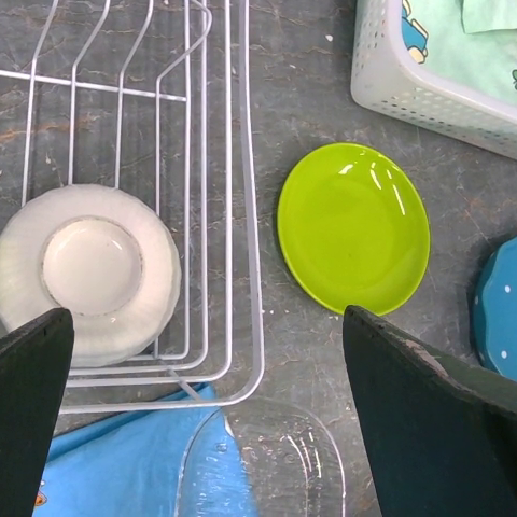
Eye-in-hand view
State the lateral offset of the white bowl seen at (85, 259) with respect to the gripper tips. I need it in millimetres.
Taken left-right from the claw, the white bowl seen at (85, 259) is located 64 millimetres left.
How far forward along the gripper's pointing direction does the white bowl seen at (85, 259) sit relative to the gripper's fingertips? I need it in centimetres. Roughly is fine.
The forward distance from the fingertips along the gripper's axis to the white bowl seen at (85, 259) is 8 centimetres.
